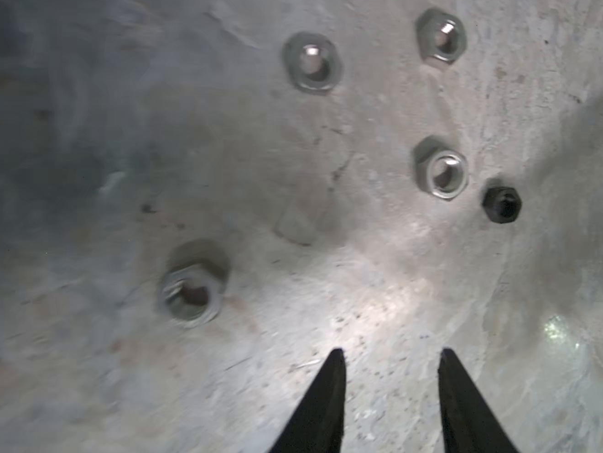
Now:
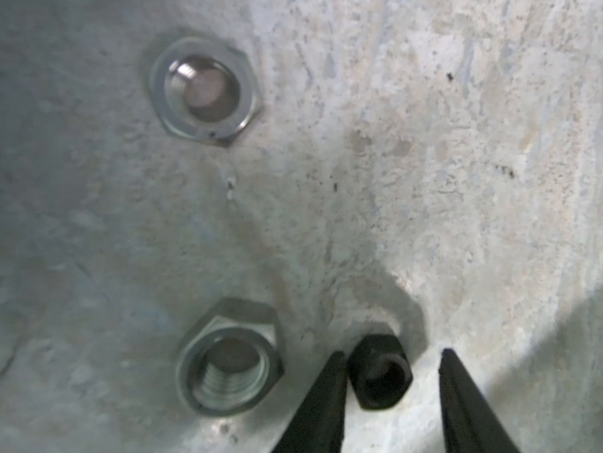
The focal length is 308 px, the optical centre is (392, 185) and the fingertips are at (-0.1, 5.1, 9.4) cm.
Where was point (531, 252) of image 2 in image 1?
[589, 151]
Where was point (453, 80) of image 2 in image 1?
[548, 44]
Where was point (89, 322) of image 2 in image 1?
[378, 149]
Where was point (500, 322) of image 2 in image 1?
[571, 192]
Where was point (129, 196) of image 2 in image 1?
[400, 89]
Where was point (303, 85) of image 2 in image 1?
[476, 41]
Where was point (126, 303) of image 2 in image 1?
[393, 142]
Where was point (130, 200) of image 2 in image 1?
[400, 91]
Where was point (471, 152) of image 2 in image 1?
[556, 85]
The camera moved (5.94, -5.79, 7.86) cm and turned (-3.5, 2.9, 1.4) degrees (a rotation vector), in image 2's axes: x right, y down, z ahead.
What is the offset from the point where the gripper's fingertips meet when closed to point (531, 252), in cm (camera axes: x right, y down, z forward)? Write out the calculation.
Same point in image 1: (589, 151)
Lens distortion: small
Without the rotation = (589, 151) rotated by (3.5, -2.9, -1.4) degrees = (568, 129)
Parallax in y = 129 − 252 = -123 px
Pixels from centre = 129 − 185 = -56 px
Depth = (focal length × move down − pixels from centre × move ahead) / parallax = (308 × (-5.79) − (-56) × 7.86) / (-123) = (-1783.32 − (-440.16)) / (-123) = -1343.16 / (-123) = 10.9 cm
Right of the camera ≈ 4.9 cm
Down from the camera ≈ 2.2 cm
From the fingertips = (right, down, depth) − fingertips = (4.9, 2.2, 10.9) − (-0.1, 5.1, 9.4) = (5.0, -2.9, 1.5) cm
Is that point where the fingertips would close? no
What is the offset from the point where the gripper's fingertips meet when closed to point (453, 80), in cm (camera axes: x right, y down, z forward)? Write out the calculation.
Same point in image 1: (548, 44)
Lens distortion: small
Without the rotation = (548, 44) rotated by (3.5, -2.9, -1.4) degrees = (530, 21)
Parallax in x = 530 − 453 = 77 px
Pixels from centre = 530 − 392 = 138 px
Depth = (focal length × move right − pixels from centre × move ahead) / parallax = (308 × 5.94 − 138 × 7.86) / 77 = (1829.52 − 1084.68) / 77 = 744.84 / 77 = 9.7 cm
Right of the camera ≈ 1.9 cm
Down from the camera ≈ -3.1 cm
From the fingertips = (right, down, depth) − fingertips = (1.9, -3.1, 9.7) − (-0.1, 5.1, 9.4) = (2.0, -8.2, 0.3) cm
Is that point where the fingertips would close? no
